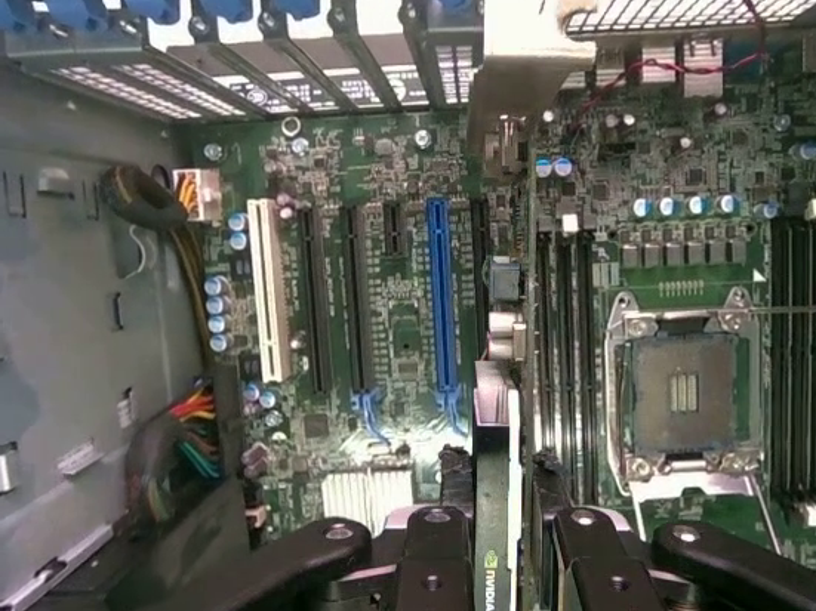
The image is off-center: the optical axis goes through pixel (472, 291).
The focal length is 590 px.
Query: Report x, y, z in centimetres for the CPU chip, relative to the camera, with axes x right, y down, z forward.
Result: [10.3, 4.1, 28.5]
